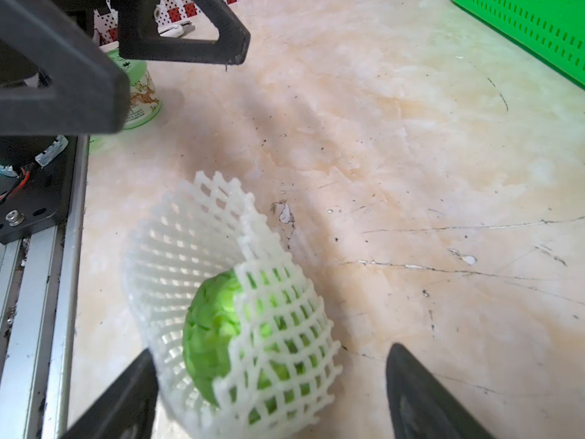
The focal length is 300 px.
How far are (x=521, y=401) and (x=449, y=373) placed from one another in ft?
0.10

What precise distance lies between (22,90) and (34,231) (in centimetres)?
22.2

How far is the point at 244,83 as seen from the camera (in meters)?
0.33

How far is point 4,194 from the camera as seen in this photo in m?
0.24

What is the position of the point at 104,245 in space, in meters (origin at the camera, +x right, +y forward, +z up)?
(-0.147, 0.220, -0.019)

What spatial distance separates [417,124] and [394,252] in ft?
0.41

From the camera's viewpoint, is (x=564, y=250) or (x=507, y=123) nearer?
(x=564, y=250)

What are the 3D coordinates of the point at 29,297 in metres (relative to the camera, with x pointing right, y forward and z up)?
(-0.189, 0.199, -0.052)

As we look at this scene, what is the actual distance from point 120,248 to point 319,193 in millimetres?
158

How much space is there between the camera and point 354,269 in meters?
0.20

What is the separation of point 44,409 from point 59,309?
56 mm

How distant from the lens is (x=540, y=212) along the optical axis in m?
0.21

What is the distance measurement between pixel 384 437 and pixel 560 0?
33.1 centimetres

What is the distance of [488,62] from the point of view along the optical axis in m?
0.30

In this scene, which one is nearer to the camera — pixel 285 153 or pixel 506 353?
pixel 506 353

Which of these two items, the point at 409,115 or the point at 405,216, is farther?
the point at 409,115

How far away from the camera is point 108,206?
0.24 metres

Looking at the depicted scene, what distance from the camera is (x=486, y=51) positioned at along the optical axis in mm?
315

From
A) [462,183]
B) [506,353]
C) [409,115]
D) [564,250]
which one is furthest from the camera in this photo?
[409,115]

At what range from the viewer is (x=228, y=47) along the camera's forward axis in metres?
0.15

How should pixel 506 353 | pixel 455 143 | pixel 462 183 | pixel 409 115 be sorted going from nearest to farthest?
pixel 506 353, pixel 462 183, pixel 455 143, pixel 409 115

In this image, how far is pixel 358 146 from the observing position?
25.5 centimetres

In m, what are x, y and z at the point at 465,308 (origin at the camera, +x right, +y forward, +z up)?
(0.095, 0.178, -0.046)
